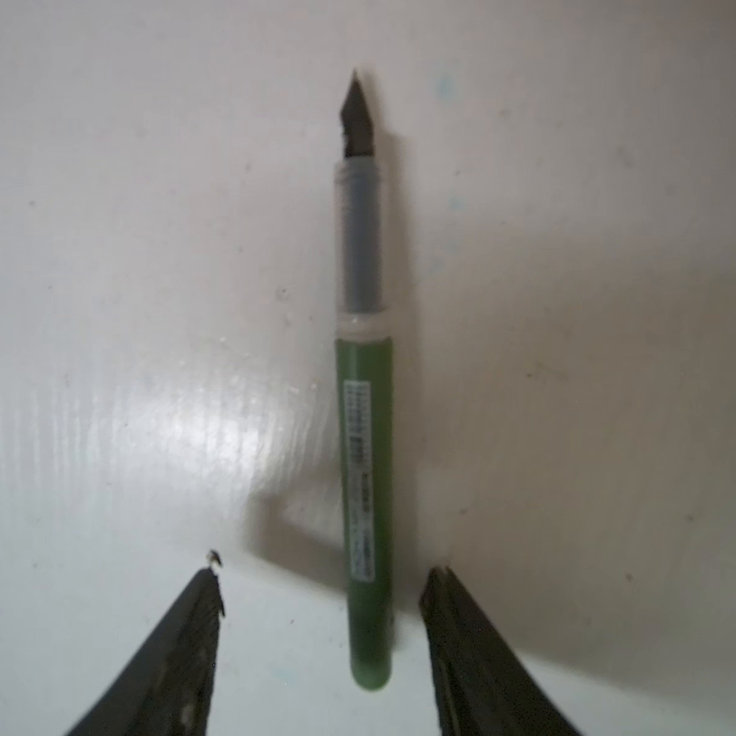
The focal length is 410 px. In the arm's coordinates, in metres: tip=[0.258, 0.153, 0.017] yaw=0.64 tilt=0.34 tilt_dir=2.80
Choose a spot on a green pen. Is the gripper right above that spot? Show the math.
Green pen: pixel (364, 478)
Where the gripper would land: (325, 562)
Offset right in the picture ~ 0.010 m
Offset up in the picture ~ 0.027 m
Picture right, in the arm's axes = (cos(yaw), sin(yaw)) = (cos(0.64), sin(0.64)) = (0.802, 0.597)
Picture up, in the arm's axes = (-sin(yaw), cos(yaw)) = (-0.597, 0.802)
Move = offset right * picture right + offset up * picture up = 0.010 * (0.802, 0.597) + 0.027 * (-0.597, 0.802) = (-0.008, 0.028) m
Goal = tip + move = (0.258, 0.153) + (-0.008, 0.028) = (0.250, 0.181) m
Distance to move = sqrt((-0.008)**2 + 0.028**2) = 0.029 m
Lined up (within 0.02 m)? 0.029 >= 0.02, so no
